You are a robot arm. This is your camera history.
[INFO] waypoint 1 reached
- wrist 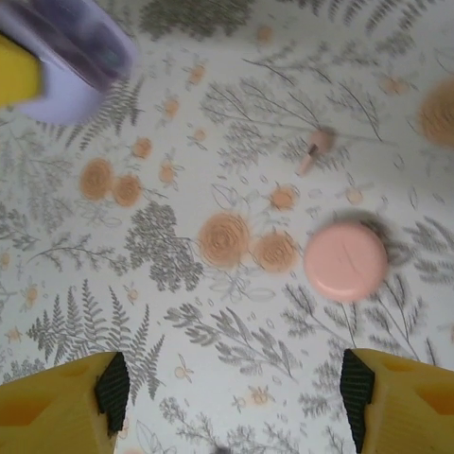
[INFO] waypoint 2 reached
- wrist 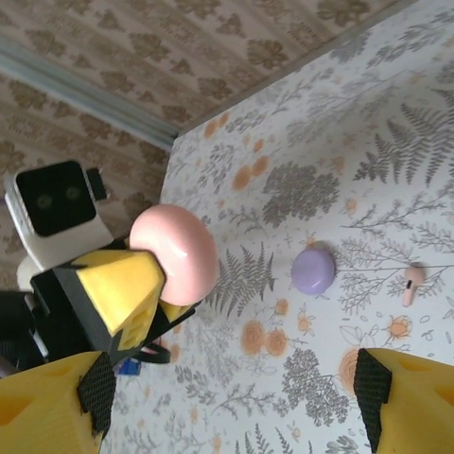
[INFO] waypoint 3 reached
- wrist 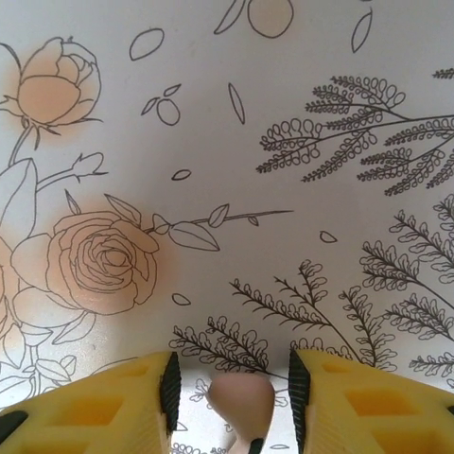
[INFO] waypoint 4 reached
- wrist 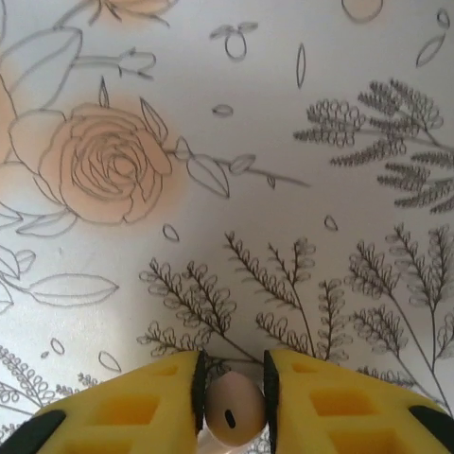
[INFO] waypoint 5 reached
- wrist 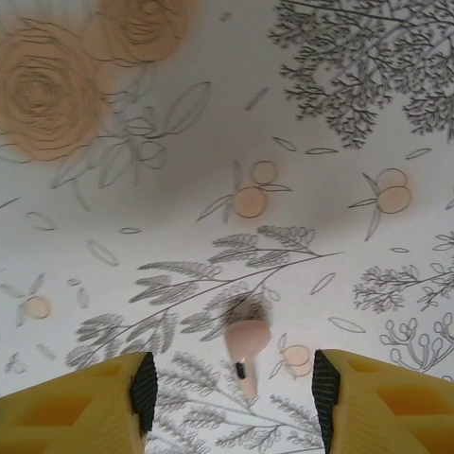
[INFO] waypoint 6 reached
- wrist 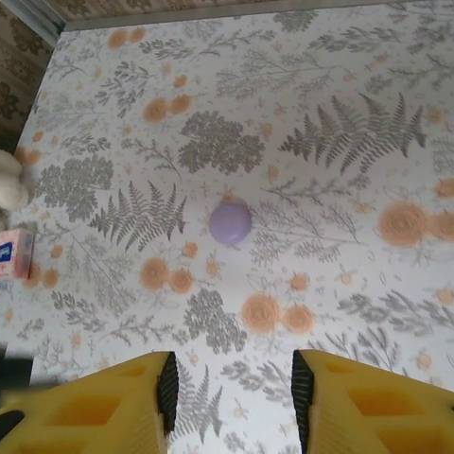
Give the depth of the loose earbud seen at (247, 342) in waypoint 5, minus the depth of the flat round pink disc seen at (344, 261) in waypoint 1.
-8.6 cm.
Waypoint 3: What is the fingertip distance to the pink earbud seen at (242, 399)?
0.8 cm.
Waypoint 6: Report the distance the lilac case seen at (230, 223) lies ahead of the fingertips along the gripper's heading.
31.2 cm.
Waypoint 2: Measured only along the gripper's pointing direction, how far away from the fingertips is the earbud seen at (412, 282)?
18.2 cm.
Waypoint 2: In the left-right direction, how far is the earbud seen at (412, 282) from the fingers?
Right 14.9 cm.
